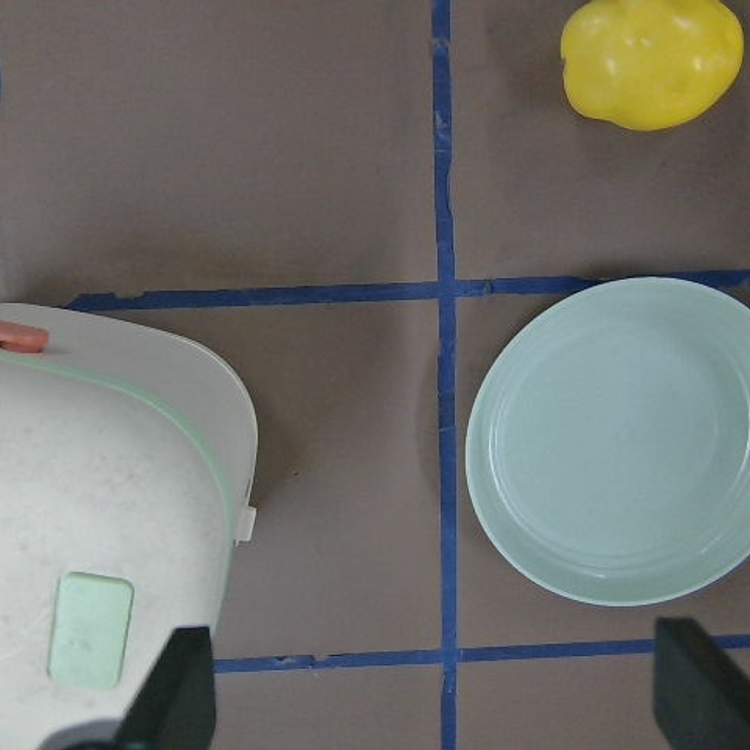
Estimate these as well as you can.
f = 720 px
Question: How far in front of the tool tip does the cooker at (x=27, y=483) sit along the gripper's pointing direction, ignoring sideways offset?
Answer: Still 3.5 in.

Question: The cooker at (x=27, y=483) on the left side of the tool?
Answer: yes

